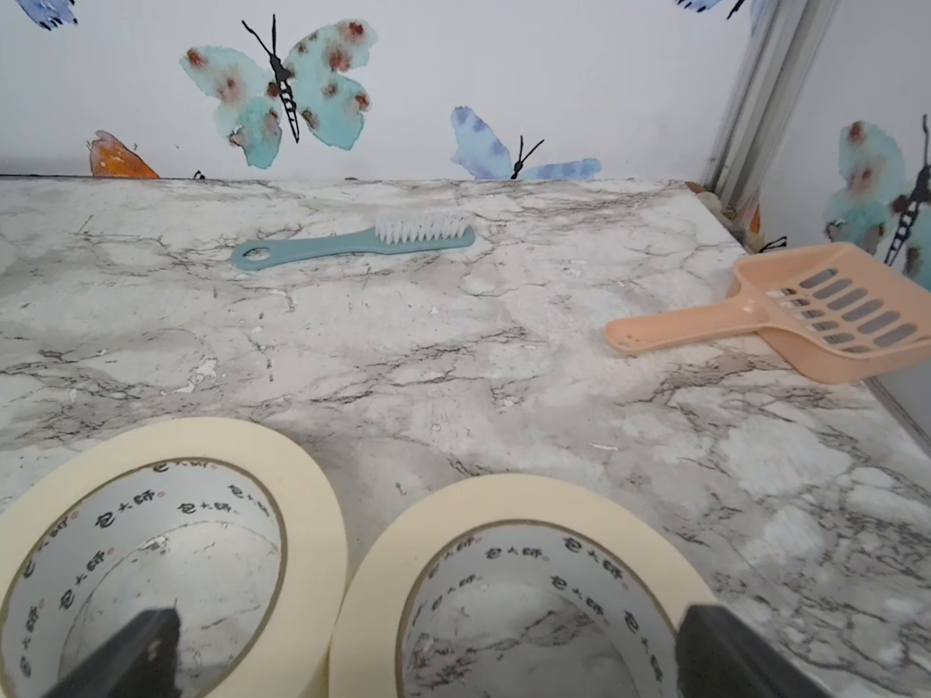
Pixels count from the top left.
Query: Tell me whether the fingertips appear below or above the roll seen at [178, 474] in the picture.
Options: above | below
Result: below
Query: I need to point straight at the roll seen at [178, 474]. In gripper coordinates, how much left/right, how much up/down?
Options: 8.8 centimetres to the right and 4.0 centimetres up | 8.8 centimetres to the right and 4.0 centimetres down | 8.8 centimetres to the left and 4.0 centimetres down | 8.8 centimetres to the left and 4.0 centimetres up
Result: 8.8 centimetres to the left and 4.0 centimetres down
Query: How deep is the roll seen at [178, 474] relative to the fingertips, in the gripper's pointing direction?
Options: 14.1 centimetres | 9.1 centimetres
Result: 9.1 centimetres
